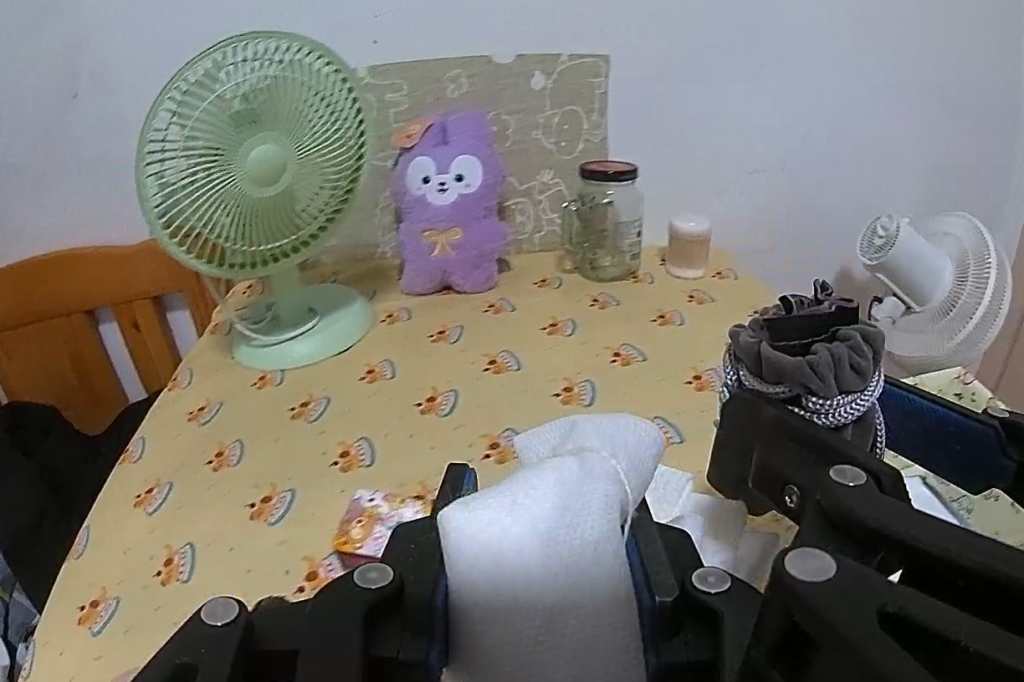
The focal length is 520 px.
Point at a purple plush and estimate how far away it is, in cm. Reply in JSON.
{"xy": [445, 179], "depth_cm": 57.7}
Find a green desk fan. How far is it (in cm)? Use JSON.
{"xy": [254, 141], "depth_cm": 34.1}
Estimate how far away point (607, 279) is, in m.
0.638
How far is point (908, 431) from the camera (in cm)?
11.2
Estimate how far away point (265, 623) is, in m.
0.068
